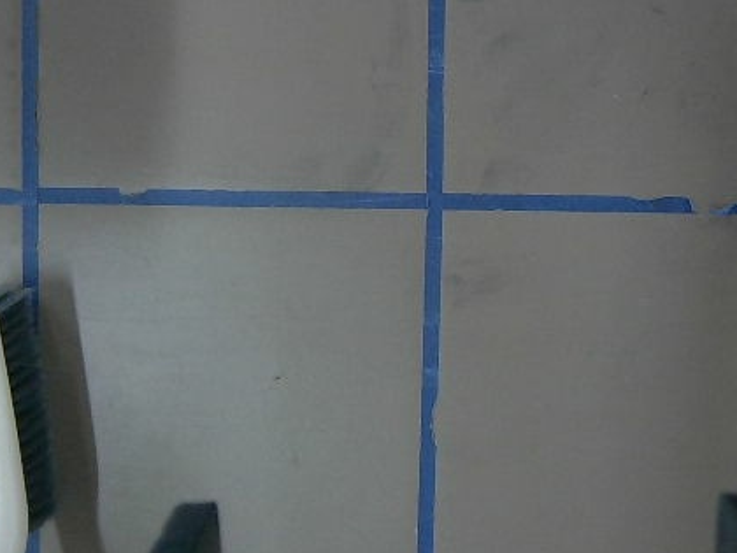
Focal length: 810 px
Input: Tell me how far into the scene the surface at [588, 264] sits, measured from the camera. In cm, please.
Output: Somewhere near 48.2cm.
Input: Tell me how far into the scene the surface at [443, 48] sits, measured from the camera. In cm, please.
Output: Somewhere near 47.1cm.
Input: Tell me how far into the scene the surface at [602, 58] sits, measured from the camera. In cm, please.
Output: Somewhere near 46.5cm.
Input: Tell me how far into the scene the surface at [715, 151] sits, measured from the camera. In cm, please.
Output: Somewhere near 46.8cm.
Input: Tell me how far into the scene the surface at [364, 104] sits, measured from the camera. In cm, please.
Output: Somewhere near 47.9cm.
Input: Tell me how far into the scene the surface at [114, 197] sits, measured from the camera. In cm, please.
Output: Somewhere near 49.7cm.
